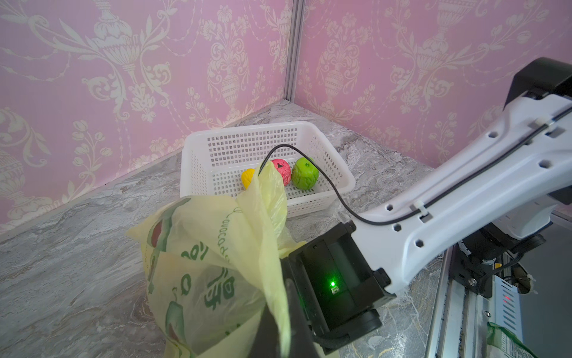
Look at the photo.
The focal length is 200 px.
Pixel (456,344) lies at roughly 33.8 centimeters from the camera.
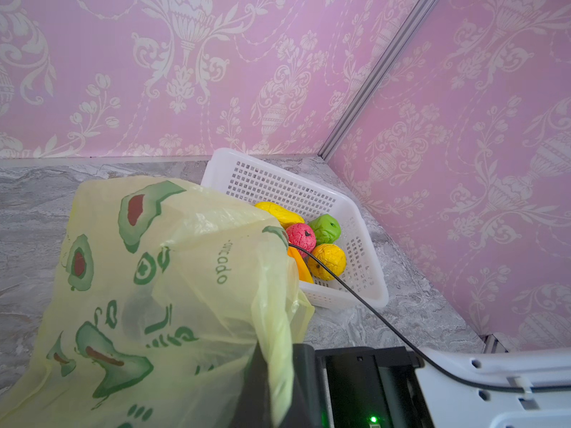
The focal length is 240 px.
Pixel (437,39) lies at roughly 67.9 centimeters from the camera.
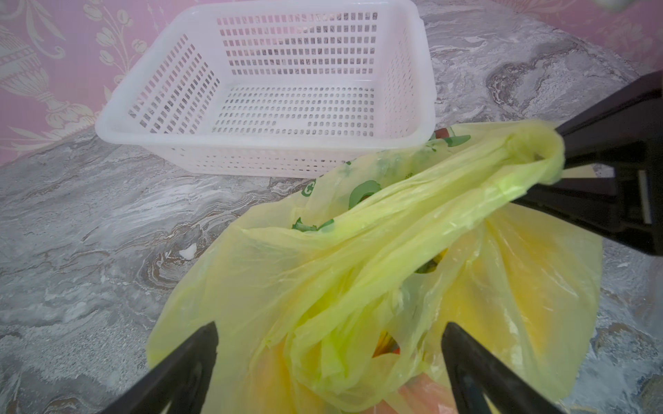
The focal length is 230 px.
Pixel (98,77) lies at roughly 39.4 centimeters from the camera.
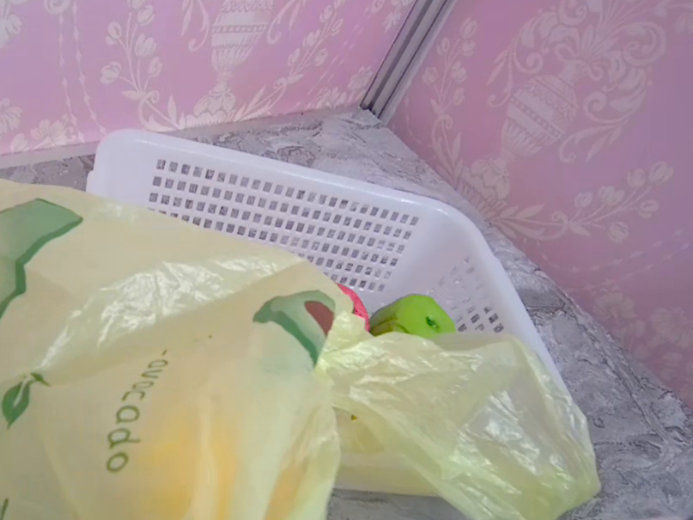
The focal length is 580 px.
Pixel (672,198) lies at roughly 78.5 centimeters from the camera.
